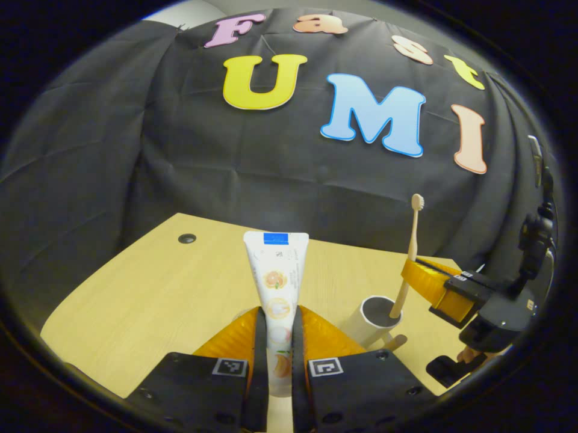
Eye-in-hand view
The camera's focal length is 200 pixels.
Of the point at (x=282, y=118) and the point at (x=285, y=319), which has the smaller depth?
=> point at (x=285, y=319)
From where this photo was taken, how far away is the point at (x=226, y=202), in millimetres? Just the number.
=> 790
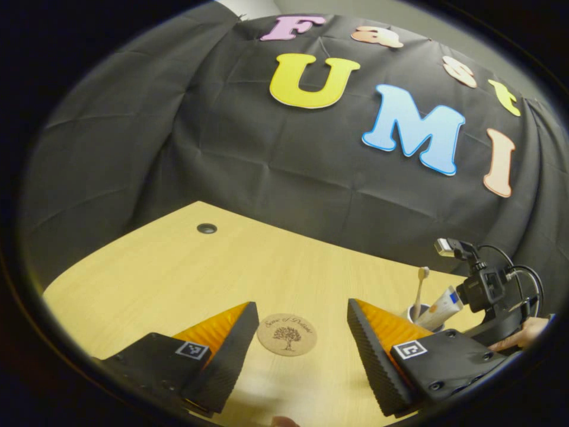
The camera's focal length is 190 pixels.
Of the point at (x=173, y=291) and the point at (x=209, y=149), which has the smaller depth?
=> point at (x=173, y=291)
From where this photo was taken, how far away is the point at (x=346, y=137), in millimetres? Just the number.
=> 635
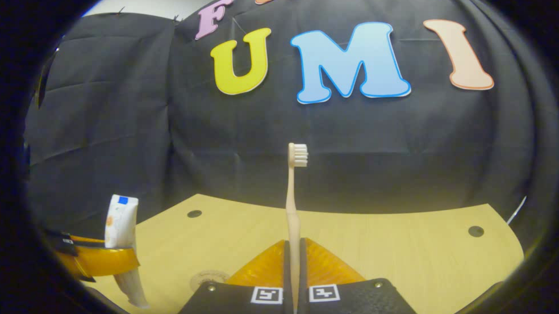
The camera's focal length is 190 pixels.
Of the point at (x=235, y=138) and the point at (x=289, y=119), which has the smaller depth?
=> point at (x=289, y=119)
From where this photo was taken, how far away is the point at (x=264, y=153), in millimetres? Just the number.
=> 650
